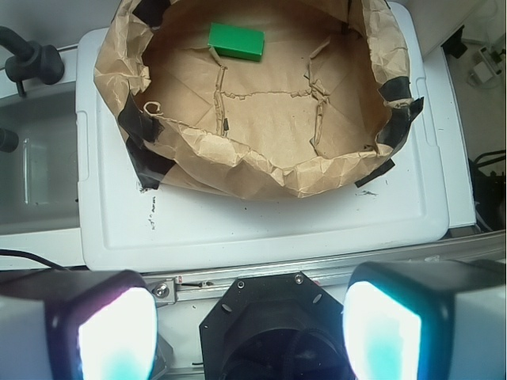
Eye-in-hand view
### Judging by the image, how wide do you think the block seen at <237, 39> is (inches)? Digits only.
1.4

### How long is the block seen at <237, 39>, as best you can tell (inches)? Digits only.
2.5

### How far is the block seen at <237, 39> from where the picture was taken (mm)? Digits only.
289

